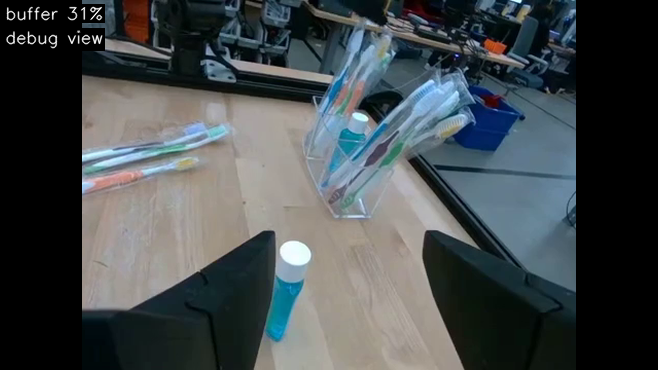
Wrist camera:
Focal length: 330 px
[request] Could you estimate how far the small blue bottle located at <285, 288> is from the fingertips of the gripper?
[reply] From the fingertips, the distance to the small blue bottle located at <285, 288> comes to 14.2 cm.
